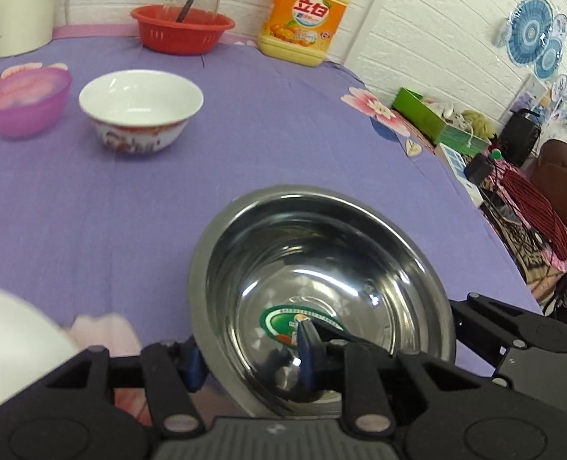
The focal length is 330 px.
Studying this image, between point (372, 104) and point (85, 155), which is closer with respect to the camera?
point (85, 155)

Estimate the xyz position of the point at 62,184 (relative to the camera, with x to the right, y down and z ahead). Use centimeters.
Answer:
(-17.7, -3.9, 21.8)

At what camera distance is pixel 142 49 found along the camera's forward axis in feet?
1.47

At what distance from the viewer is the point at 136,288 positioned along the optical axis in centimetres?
18.8

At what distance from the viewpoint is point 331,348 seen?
0.344 ft

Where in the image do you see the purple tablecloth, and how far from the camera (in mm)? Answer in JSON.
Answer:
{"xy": [93, 202], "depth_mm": 218}

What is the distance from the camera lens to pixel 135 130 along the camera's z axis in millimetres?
222

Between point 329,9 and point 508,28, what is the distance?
751mm

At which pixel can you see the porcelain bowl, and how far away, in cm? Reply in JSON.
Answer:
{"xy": [140, 109], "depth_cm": 28.9}

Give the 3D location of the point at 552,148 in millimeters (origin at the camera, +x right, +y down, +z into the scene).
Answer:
(1173, -378, 1035)

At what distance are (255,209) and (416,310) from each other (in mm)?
108

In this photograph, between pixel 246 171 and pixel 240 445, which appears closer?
pixel 240 445

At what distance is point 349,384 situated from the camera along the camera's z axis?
7.4 centimetres

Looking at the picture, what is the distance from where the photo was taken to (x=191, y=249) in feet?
0.73

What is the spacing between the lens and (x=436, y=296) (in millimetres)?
168

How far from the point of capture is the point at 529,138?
3.490 feet

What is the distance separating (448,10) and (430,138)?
0.40 m

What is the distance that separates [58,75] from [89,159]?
0.399ft

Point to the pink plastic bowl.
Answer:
(27, 100)

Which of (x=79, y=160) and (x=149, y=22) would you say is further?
(x=149, y=22)

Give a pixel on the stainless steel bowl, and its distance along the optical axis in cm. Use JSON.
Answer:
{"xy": [321, 295], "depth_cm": 18.8}
